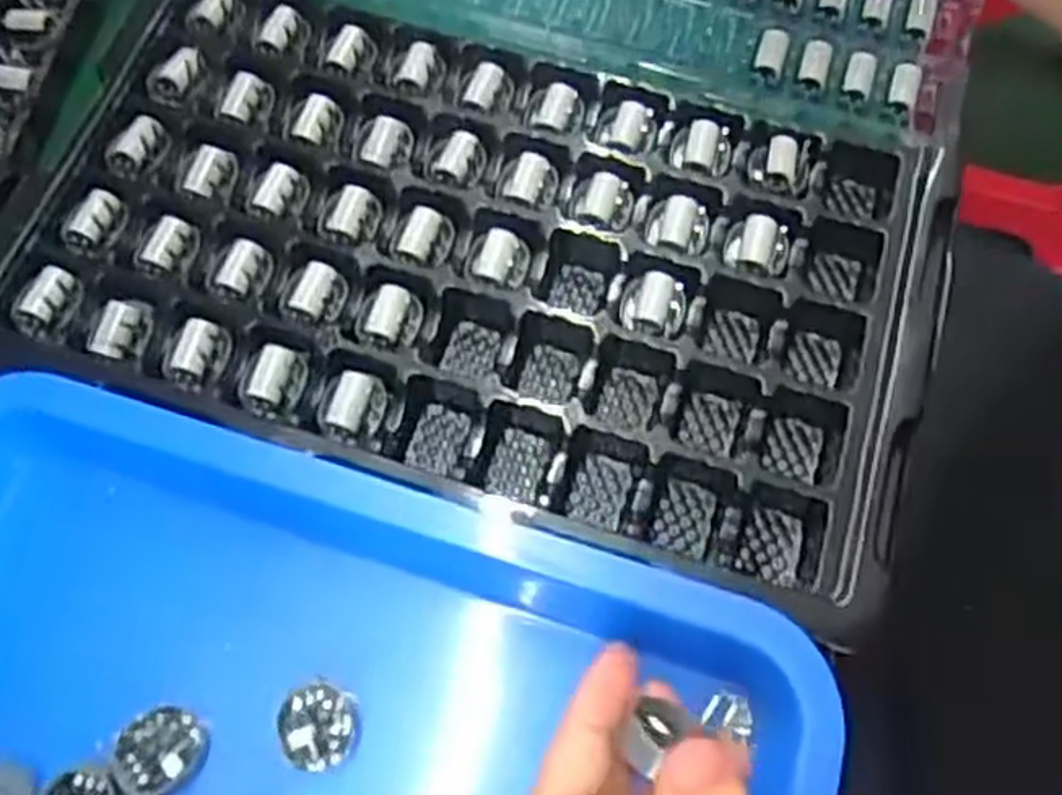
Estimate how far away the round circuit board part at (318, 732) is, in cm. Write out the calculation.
Edge pixels: (318, 681), (318, 772)
Physical size ≈ 3.1 cm
Apparent size = 772 - 681 = 91 px
Focal length ≈ 1000 px
Depth = focal length * physical size / apparent size = 1000 * 3.1 / 91 = 34.1 cm
